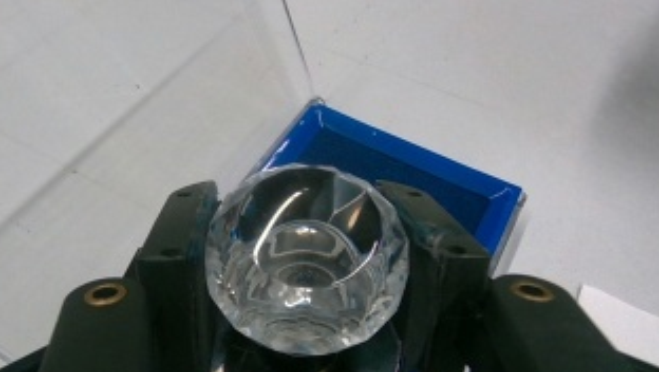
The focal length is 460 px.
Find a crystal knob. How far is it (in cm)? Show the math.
Pixel: (307, 267)
Edge pixels: (306, 168), (306, 354)
Apparent span = 354 − 168 = 186 px
Actual span ≈ 4.1 cm
Depth = focal length × actual span ÷ apparent span = 460 × 4.1 ÷ 186 = 10.1 cm
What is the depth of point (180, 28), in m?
0.232
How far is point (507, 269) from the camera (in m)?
0.159
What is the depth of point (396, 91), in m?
0.206
